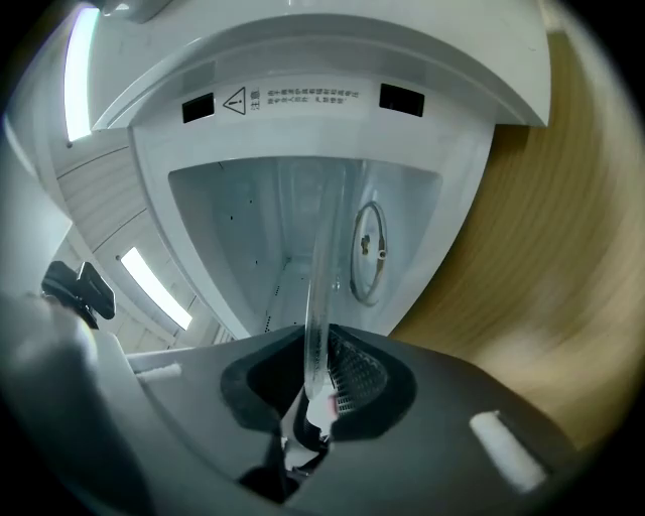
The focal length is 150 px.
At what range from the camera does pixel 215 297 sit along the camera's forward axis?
138 millimetres

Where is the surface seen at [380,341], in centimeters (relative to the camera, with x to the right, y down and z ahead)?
(3.4, 5.2, 8.2)

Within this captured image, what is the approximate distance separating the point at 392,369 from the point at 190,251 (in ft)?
0.508

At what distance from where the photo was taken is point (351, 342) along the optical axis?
3.28 inches

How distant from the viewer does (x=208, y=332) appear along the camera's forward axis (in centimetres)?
239.5

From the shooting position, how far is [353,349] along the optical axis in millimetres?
78

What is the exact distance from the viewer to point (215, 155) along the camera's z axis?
69mm

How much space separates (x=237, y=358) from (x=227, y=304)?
11.2 centimetres

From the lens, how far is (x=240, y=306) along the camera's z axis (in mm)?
175

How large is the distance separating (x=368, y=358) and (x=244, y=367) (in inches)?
2.35

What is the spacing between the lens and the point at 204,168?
109 millimetres

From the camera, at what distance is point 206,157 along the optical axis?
0.070m

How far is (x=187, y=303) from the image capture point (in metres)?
1.956

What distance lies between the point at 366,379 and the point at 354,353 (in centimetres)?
1.6

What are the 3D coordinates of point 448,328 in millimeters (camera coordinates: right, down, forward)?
(111, 65, 105)

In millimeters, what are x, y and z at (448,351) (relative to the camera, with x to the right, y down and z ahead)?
(113, 87, 101)
